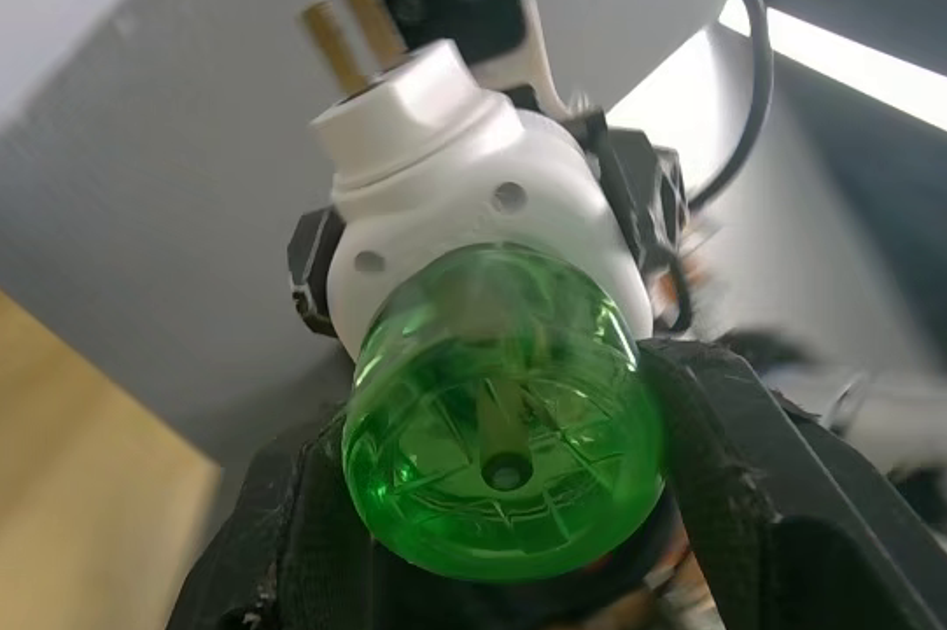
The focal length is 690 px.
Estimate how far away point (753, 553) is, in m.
0.06
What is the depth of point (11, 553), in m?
0.35
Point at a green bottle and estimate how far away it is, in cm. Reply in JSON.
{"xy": [505, 429], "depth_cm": 8.8}
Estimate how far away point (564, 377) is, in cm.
8.6
